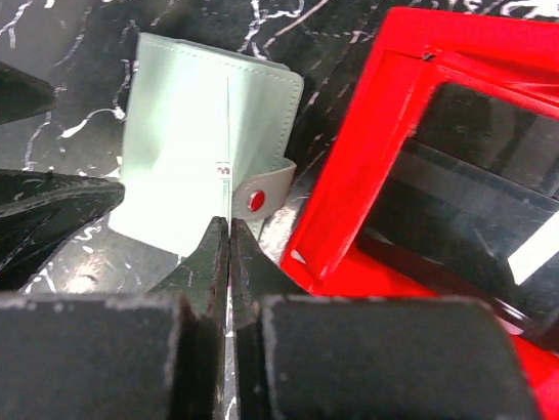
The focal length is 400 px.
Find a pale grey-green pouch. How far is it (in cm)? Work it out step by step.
Pixel: (209, 108)
Edge pixels: (122, 137), (294, 166)
Apparent span = √((294 - 122)² + (166 - 137)²) = 174 px
Physical span ≈ 8.7 cm
Depth = focal length × physical span / apparent span = 400 × 8.7 / 174 = 20.0 cm
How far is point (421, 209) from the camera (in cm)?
17.8
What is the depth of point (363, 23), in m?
0.173
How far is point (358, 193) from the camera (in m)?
0.150
